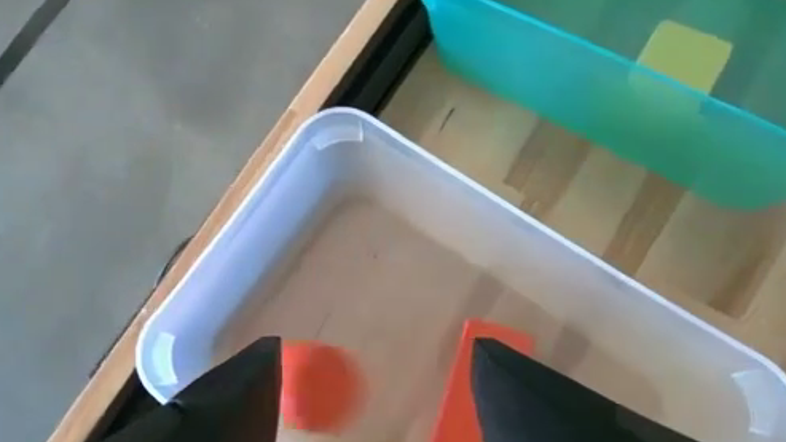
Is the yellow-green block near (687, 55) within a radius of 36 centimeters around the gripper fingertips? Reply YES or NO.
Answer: YES
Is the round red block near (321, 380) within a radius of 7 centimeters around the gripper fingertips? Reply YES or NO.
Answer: NO
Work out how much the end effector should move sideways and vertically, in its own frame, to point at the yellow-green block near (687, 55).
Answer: right: 13.1 centimeters, up: 6.8 centimeters
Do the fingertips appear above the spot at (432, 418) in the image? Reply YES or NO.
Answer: YES
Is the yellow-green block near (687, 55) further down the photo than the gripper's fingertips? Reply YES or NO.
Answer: NO
